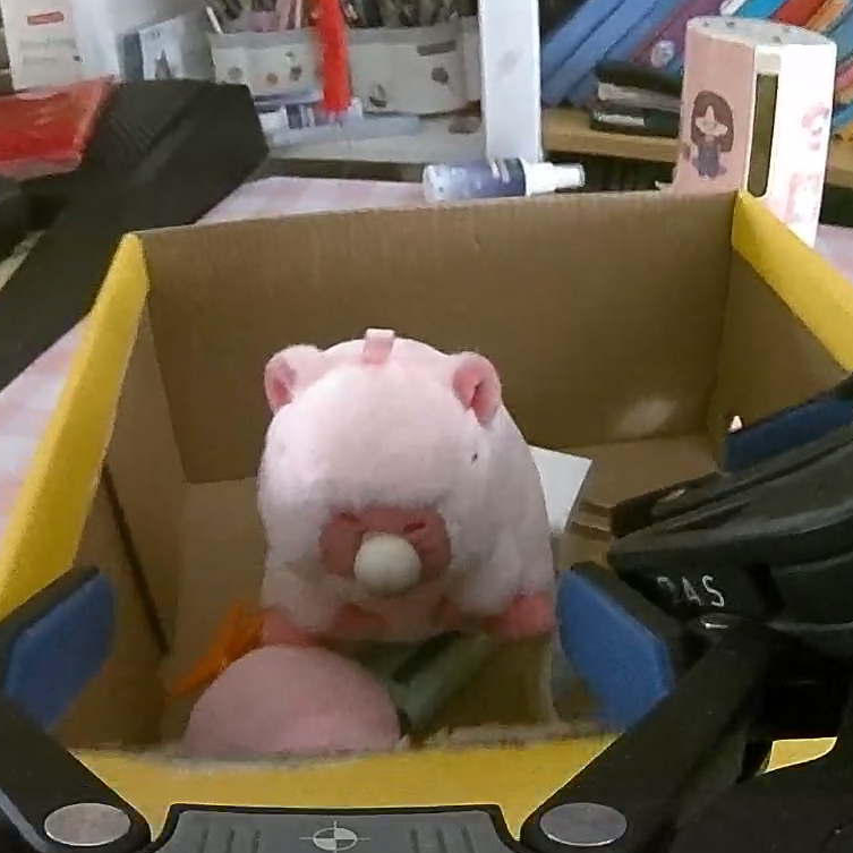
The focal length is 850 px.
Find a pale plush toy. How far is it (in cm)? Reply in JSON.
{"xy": [401, 488], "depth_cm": 17.1}
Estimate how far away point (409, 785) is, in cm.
12.2
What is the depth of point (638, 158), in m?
0.60
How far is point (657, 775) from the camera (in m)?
0.07
